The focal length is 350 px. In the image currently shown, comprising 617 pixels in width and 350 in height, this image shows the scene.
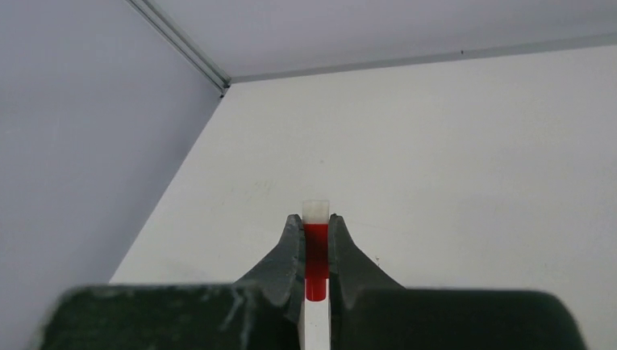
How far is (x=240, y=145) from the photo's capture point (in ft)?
2.060

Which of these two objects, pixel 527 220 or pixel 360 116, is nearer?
pixel 527 220

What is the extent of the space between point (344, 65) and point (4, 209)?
60.8cm

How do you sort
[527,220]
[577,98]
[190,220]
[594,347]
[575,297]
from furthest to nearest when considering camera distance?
[190,220] → [577,98] → [527,220] → [575,297] → [594,347]

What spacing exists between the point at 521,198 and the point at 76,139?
705mm

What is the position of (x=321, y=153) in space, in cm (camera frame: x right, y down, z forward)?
(1.9, -3.1, 50.5)

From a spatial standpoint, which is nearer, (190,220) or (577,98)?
(577,98)

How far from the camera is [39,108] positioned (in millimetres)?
597

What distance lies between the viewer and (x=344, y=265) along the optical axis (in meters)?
0.090

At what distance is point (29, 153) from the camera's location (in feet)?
1.952

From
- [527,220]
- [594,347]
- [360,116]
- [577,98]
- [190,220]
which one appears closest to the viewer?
[594,347]

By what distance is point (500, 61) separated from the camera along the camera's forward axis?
0.424 m

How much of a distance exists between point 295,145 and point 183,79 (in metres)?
0.378

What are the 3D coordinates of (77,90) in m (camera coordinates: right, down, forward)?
(-0.410, -0.149, 0.635)

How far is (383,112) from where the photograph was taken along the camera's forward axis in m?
0.482

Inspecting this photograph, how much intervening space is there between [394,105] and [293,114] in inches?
7.31

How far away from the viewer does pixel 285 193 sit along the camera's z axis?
501mm

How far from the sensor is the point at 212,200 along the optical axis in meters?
0.586

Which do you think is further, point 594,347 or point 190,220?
point 190,220

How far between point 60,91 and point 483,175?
67.9cm

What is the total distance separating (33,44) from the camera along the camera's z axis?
58.2cm

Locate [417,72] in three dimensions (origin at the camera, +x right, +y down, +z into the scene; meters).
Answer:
(0.154, -0.145, 0.489)

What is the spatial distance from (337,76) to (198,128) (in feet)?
1.263
